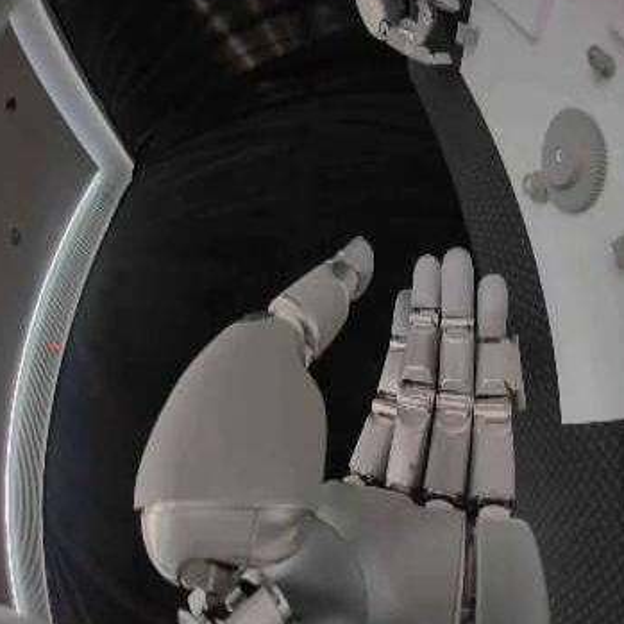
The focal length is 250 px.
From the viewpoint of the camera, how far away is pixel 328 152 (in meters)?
0.850

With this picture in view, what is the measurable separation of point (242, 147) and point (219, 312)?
0.706m

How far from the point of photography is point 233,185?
0.978 m

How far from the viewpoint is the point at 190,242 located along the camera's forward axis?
92.7 centimetres

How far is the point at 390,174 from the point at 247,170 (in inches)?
23.64

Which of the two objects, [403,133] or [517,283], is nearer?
[517,283]

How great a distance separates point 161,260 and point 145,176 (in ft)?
2.521

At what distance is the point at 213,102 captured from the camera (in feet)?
3.923

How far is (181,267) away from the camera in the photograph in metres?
0.892

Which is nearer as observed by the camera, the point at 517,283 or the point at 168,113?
the point at 517,283

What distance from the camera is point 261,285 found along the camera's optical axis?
2.447 ft

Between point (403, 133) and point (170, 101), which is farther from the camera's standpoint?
point (170, 101)

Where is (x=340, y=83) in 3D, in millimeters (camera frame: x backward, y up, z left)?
(-1006, 906, -117)

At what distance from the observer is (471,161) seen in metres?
0.287

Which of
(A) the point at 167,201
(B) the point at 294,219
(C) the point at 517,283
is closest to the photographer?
(C) the point at 517,283

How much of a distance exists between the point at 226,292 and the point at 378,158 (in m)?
0.635

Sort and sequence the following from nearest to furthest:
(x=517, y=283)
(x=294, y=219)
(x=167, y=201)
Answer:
(x=517, y=283)
(x=294, y=219)
(x=167, y=201)

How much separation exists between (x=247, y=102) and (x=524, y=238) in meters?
1.475

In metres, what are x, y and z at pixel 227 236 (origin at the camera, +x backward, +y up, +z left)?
(-0.869, 0.226, 0.313)

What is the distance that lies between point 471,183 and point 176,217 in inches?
45.39

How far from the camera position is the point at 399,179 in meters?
0.721

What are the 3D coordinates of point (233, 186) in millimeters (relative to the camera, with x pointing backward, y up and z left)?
(-973, 430, 339)

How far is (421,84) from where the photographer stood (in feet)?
1.517
